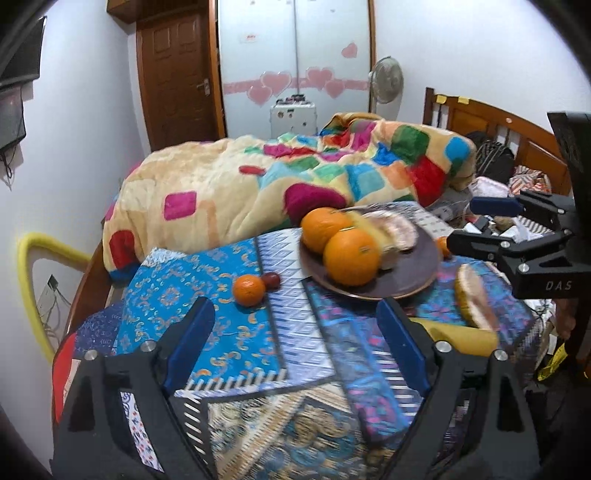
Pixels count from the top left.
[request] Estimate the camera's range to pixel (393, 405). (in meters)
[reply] 0.139
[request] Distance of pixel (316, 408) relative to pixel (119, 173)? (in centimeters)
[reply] 224.8
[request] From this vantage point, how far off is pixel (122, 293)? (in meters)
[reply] 0.485
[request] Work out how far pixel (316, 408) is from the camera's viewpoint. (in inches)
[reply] 5.8
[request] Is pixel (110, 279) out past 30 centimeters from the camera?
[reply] yes
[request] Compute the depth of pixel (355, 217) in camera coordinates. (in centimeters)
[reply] 31.6
